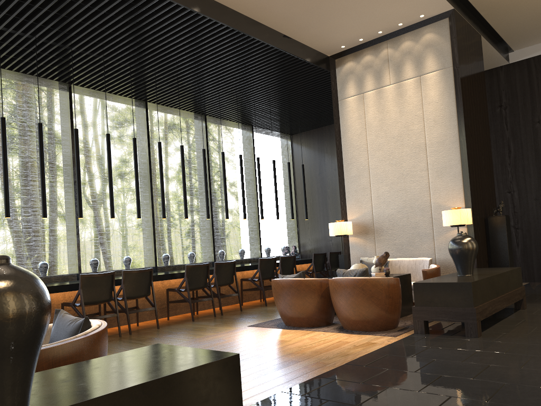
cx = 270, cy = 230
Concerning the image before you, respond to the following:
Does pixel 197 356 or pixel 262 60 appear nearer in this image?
pixel 197 356

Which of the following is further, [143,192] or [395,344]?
[143,192]

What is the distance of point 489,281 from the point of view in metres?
4.80

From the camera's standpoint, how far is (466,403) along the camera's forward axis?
2655 mm

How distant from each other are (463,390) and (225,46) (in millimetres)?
5735

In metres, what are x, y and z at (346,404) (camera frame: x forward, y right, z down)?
(2.77, 0.45, 1.03)

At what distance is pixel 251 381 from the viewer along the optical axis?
3.44m

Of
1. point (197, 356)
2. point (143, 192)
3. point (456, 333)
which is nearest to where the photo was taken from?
point (197, 356)

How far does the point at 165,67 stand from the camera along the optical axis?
748 cm

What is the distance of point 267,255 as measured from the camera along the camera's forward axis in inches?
452

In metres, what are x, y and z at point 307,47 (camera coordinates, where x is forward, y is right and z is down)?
(7.52, 0.60, -2.95)

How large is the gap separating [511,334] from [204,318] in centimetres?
419

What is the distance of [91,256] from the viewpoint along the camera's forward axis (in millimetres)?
7897

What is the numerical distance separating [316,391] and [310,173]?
9.30 m

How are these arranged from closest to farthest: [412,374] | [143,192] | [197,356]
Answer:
[197,356]
[412,374]
[143,192]

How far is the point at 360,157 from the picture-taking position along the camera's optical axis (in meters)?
7.66

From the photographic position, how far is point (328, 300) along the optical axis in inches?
218

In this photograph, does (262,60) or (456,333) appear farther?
(262,60)

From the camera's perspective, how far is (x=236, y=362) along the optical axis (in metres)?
1.99

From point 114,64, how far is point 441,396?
653cm

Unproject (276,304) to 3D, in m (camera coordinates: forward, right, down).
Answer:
(5.73, 0.07, 0.90)

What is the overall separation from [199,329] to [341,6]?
4716 mm

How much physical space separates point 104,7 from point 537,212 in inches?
313
